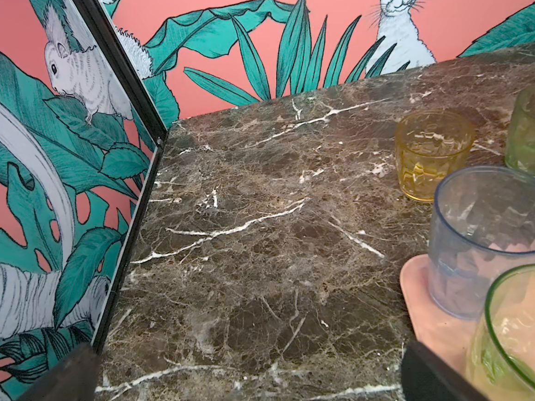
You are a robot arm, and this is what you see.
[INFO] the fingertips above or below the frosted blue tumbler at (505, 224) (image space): below
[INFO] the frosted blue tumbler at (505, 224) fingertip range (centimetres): 29.4
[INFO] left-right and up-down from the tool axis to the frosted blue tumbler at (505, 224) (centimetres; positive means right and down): 23.3, 6.7
